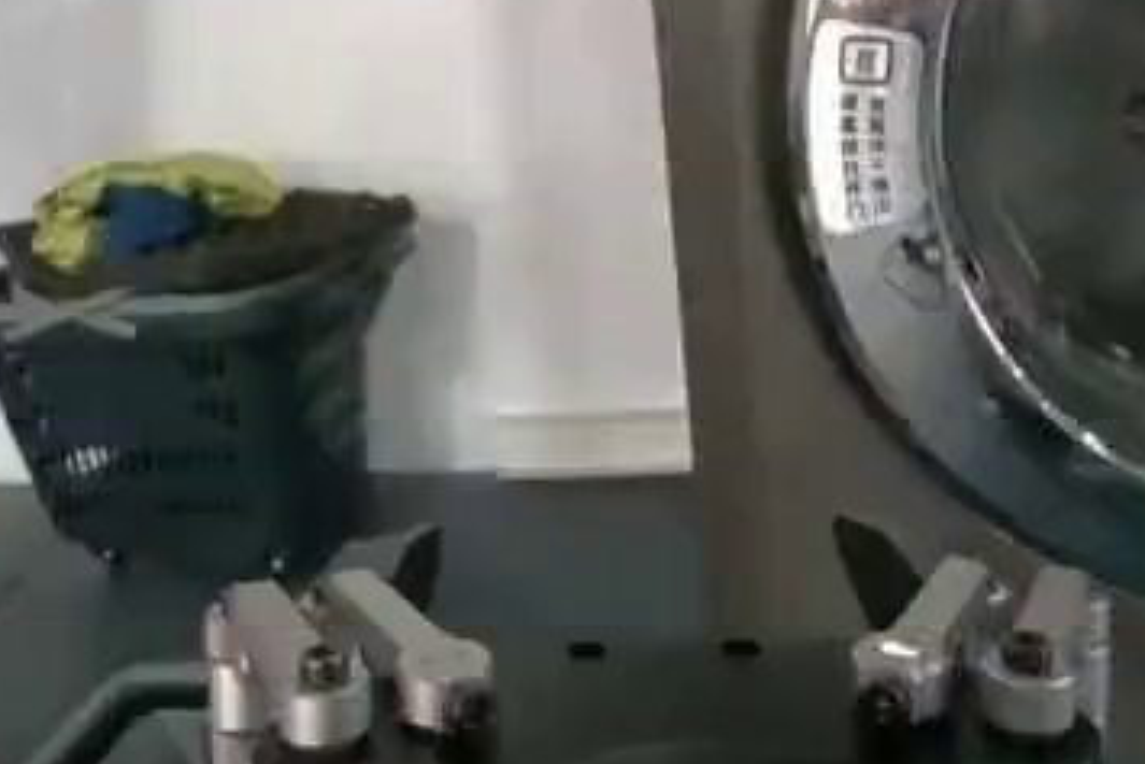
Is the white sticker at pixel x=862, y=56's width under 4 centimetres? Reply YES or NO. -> NO.
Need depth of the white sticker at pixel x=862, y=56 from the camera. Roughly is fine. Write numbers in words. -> Fifty-one centimetres.
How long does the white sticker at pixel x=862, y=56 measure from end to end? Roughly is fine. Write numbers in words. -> Ten centimetres.
